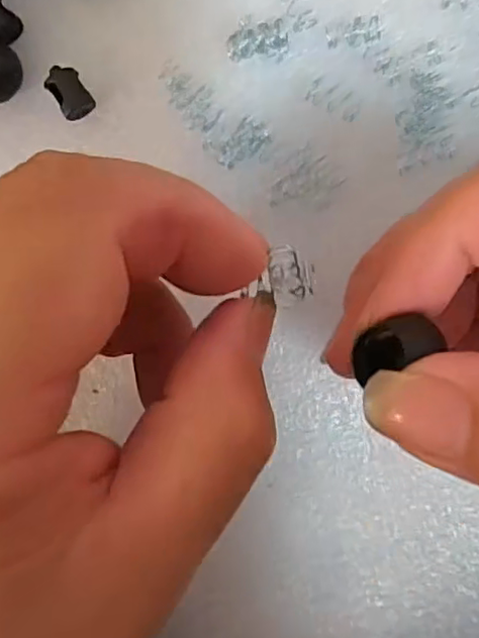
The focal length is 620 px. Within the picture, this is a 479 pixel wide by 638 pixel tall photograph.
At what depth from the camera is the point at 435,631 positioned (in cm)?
18.9

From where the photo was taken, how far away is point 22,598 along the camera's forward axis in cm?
9.4

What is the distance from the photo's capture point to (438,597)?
188 mm

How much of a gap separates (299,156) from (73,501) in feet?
0.362

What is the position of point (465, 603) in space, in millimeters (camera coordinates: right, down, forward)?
(66, 82, 186)

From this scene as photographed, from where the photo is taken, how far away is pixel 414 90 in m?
0.163

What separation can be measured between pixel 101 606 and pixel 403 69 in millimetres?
144

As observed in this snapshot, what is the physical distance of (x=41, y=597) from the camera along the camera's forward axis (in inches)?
3.75

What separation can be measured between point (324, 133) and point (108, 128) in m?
0.064

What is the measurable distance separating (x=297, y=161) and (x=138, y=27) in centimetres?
6.2

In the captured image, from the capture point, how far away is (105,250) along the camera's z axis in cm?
8.6

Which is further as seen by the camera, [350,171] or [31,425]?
[350,171]

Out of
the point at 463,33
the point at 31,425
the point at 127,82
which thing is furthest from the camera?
the point at 127,82

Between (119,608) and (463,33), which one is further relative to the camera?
(463,33)

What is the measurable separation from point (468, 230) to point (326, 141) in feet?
0.230

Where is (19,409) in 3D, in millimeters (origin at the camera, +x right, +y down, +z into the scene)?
(-29, 12, 85)

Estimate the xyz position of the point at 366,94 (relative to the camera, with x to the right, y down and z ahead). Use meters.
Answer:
(0.035, -0.062, 0.165)

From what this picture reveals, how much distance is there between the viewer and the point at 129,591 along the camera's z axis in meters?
0.106

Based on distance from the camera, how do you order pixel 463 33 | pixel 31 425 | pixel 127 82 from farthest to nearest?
pixel 127 82, pixel 463 33, pixel 31 425

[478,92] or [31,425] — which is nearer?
[31,425]

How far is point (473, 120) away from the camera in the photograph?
0.528 feet

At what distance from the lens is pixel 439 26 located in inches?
6.26
